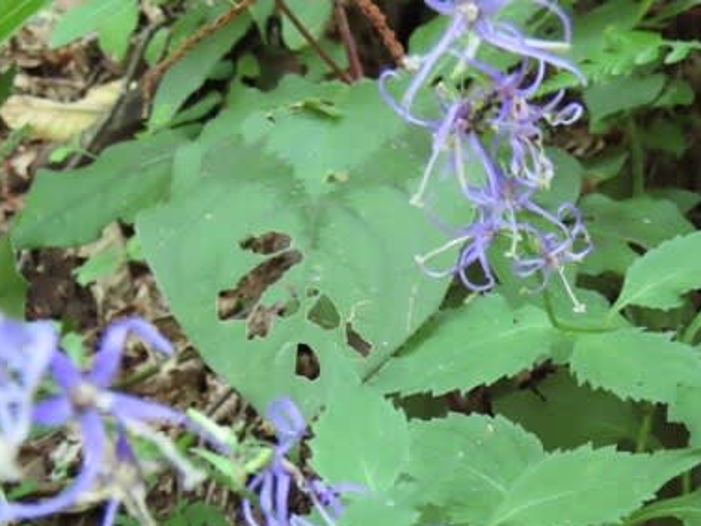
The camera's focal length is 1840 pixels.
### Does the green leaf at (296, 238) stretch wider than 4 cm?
yes

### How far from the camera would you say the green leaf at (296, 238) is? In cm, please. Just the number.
42

